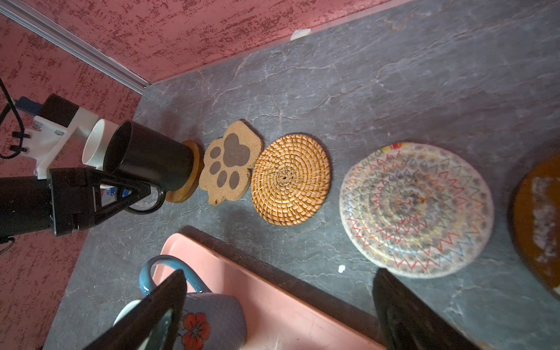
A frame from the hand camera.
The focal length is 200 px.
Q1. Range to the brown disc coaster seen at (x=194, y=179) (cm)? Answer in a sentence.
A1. The estimated depth of the brown disc coaster seen at (x=194, y=179) from the camera is 32.6 cm.

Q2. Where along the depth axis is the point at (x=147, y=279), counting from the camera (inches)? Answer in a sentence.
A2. Along the camera's viewing axis, the point at (x=147, y=279) is 7.2 in out.

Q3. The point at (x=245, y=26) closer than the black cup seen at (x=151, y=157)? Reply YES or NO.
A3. NO

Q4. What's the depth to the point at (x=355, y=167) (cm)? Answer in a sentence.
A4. The point at (x=355, y=167) lies at roughly 19.6 cm from the camera.

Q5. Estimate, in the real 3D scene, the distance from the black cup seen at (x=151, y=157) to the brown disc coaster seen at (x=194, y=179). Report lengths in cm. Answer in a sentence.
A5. The real-world distance between the black cup seen at (x=151, y=157) and the brown disc coaster seen at (x=194, y=179) is approximately 6.9 cm.

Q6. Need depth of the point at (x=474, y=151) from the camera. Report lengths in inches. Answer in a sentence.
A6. Looking through the camera, the point at (x=474, y=151) is about 6.1 in away.

